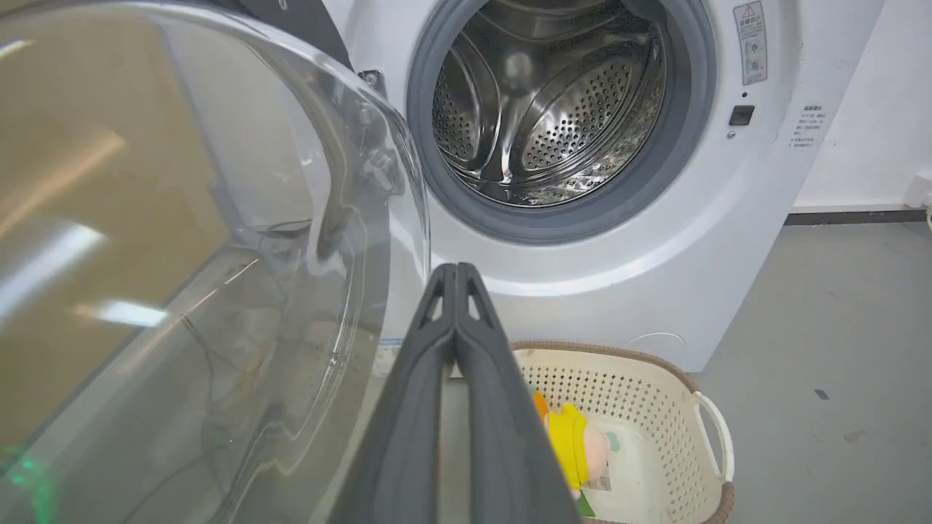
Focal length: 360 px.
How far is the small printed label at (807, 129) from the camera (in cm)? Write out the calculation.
Real size: about 4.6 cm
Opposite edges: (801, 147), (817, 105)
Apparent size = sqrt((817 - 801)^2 + (147 - 105)^2) = 45 px
Depth = focal length * real size / apparent size = 360 * 4.6 / 45 = 36.8 cm
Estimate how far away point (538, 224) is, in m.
0.498
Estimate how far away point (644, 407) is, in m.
0.563
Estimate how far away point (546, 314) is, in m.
0.561
